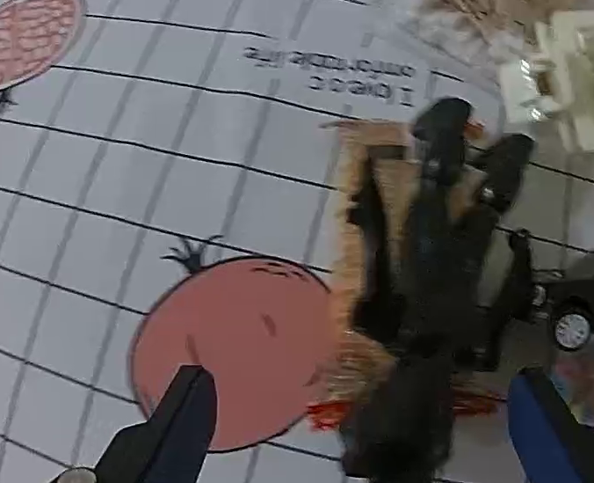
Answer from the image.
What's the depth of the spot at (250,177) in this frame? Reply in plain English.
The estimated depth of the spot at (250,177) from the camera is 0.189 metres.

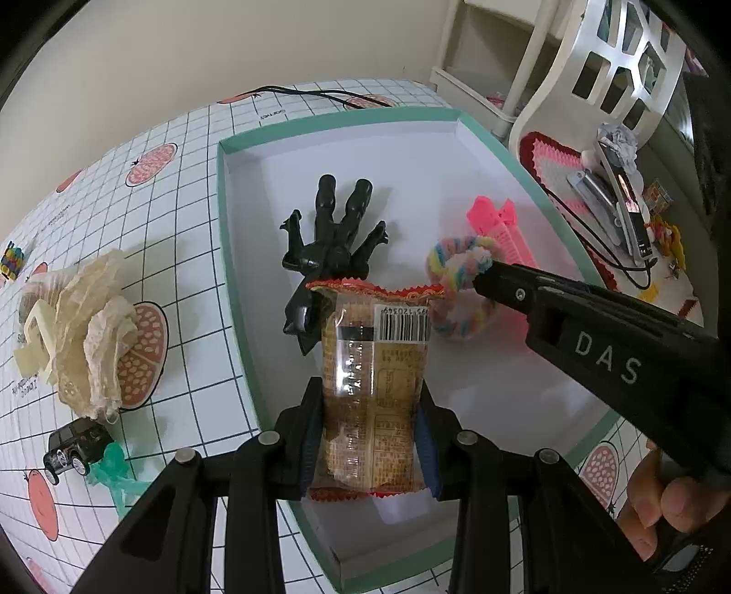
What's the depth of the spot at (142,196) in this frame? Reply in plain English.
The estimated depth of the spot at (142,196) from the camera is 0.182 metres.

